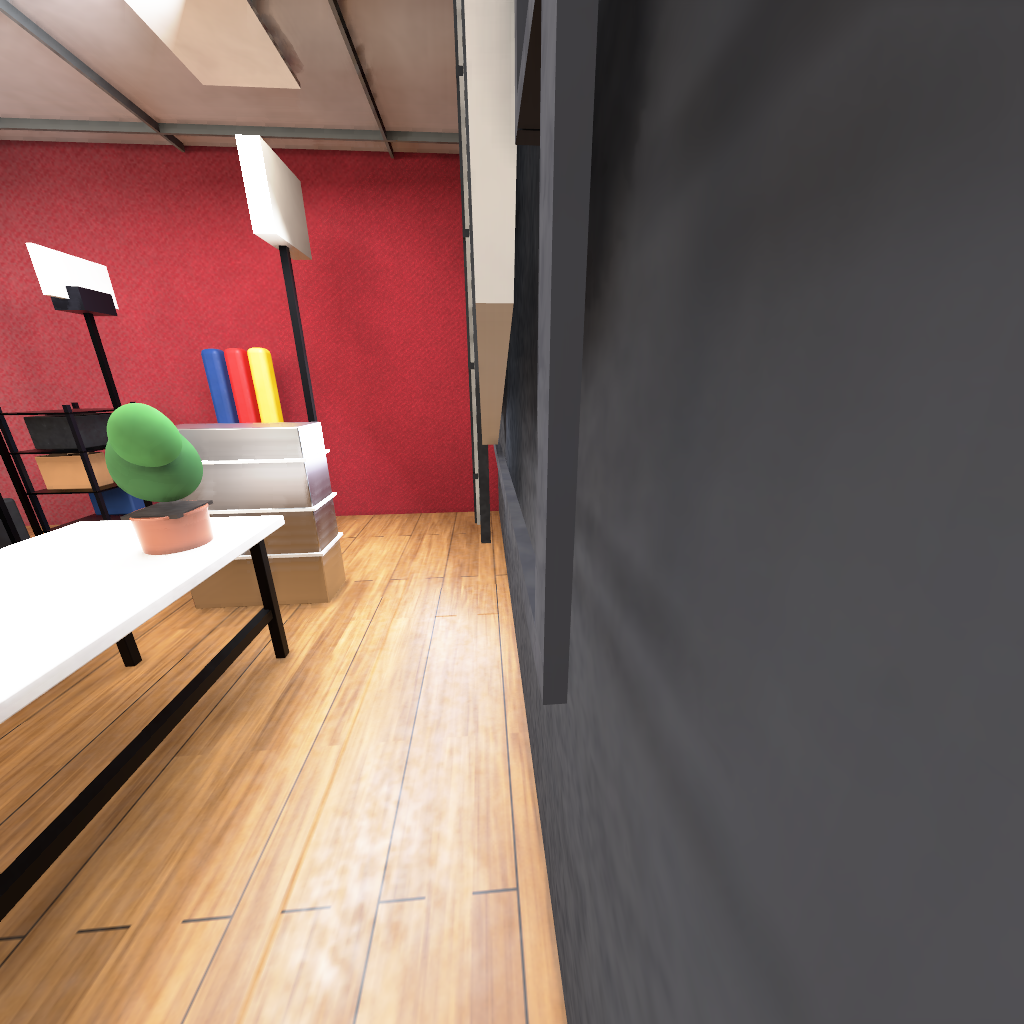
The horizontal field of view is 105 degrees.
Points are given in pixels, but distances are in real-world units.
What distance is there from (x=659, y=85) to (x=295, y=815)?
1.878 metres

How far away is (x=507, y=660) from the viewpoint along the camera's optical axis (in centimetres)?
201.3

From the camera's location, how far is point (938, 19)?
0.121m

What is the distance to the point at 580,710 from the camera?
64.0cm

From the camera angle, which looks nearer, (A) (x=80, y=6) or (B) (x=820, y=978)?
(B) (x=820, y=978)

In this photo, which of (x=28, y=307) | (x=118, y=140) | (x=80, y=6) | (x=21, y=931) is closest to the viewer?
(x=21, y=931)

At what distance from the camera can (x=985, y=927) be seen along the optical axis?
4.57 inches

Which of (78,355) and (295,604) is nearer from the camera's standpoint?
(295,604)

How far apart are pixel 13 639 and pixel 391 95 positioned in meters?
3.659

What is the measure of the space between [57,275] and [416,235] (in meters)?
2.575

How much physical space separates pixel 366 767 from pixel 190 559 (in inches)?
40.14

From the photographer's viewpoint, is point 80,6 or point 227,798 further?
point 80,6

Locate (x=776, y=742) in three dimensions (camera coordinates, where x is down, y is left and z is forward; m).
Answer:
(0.119, -0.137, 0.199)

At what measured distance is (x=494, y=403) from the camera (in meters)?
0.702

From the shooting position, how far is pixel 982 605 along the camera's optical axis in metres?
0.114

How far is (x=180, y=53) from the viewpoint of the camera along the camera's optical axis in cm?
221.4

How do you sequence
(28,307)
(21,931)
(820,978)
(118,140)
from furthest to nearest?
(28,307), (118,140), (21,931), (820,978)

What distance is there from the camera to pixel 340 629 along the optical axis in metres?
2.283

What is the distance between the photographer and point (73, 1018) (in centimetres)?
88.1

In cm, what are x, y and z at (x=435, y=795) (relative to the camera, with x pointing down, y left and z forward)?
(99.5, 26.9, 135.3)

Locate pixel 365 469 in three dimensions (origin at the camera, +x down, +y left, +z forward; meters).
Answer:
(-0.457, 1.575, 4.146)

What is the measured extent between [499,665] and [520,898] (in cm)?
94.9

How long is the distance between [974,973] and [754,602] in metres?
0.132
